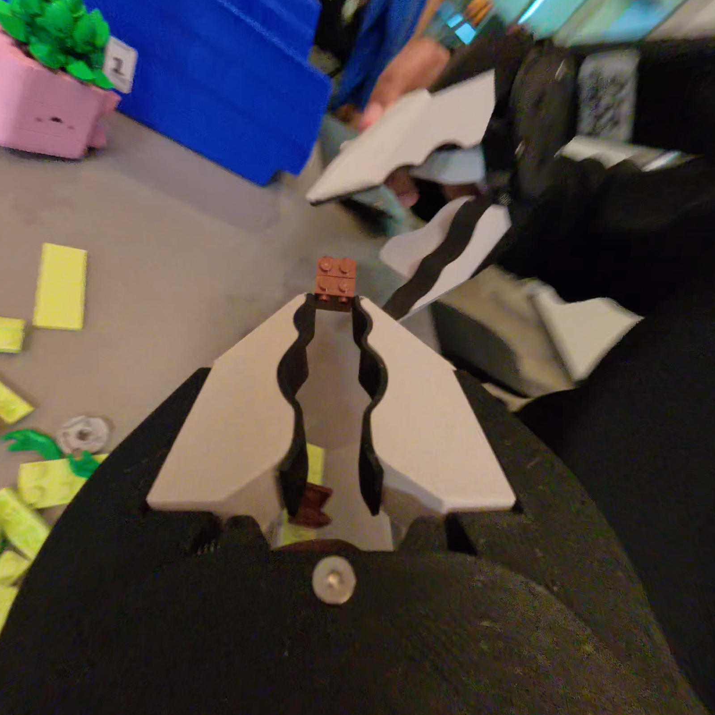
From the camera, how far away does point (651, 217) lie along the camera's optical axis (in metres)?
0.314

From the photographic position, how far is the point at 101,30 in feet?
0.520

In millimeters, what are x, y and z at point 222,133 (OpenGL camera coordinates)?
(-104, 171, -258)

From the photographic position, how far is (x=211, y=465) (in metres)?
0.070

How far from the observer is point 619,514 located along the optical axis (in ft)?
0.768

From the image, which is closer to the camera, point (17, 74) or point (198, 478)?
point (198, 478)

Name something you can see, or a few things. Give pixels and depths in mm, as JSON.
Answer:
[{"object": "pink planter", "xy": [22, 100], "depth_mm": 154}, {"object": "table", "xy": [171, 230], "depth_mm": 219}]

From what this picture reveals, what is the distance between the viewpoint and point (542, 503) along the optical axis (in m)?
0.068

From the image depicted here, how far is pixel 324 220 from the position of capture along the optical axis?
0.343m

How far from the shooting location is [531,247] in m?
0.363

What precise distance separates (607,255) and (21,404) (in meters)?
0.432

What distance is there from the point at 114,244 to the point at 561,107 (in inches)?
9.95

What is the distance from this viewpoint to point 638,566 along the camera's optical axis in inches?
8.78

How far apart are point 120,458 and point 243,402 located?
0.026 m

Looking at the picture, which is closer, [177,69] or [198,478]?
[198,478]

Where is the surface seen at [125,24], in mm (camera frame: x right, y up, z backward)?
(-141, 202, -198)

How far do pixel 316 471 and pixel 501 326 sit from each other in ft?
7.898

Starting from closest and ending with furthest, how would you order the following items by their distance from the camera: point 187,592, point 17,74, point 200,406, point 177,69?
point 187,592 → point 200,406 → point 17,74 → point 177,69
